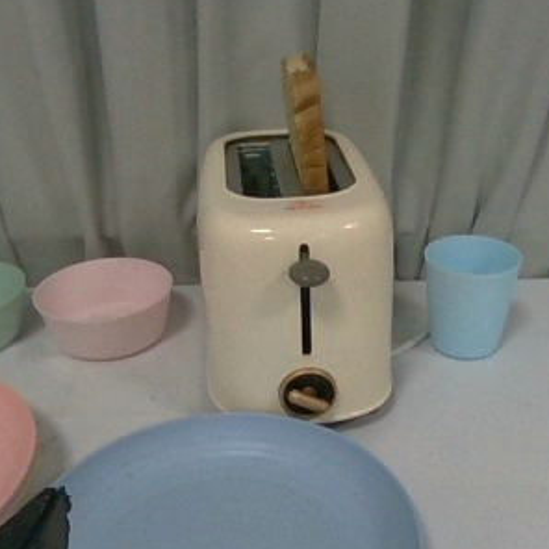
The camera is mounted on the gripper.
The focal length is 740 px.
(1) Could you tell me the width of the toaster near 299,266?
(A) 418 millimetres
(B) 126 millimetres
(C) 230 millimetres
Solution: B
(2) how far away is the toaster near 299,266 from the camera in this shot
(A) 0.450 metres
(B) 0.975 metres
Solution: A
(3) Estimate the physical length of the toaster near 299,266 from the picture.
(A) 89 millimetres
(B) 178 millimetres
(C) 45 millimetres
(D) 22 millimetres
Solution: B
